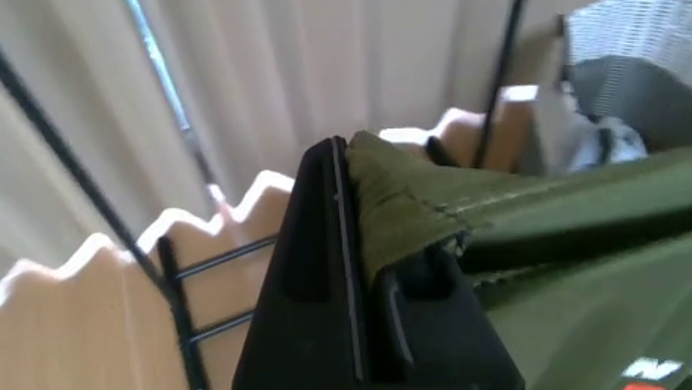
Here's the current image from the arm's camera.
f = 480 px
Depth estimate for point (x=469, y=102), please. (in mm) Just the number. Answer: 1286
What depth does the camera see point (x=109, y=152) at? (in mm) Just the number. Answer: 962
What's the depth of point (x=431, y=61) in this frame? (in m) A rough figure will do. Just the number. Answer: 1.11
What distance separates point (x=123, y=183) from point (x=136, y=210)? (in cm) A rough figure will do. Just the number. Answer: 9
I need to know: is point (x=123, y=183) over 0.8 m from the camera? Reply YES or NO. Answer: YES
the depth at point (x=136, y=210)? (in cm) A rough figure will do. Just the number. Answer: 111
